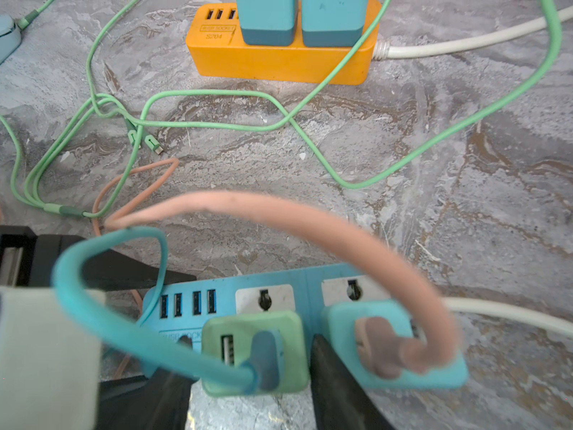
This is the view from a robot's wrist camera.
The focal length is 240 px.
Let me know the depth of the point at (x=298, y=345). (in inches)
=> 3.5
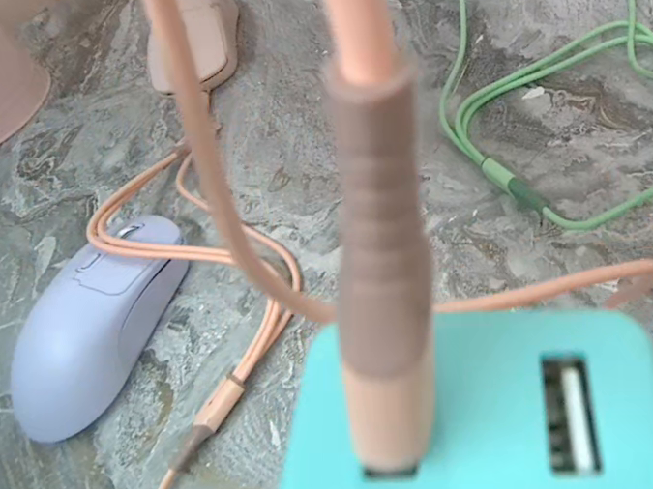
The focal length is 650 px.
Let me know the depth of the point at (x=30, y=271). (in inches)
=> 17.9
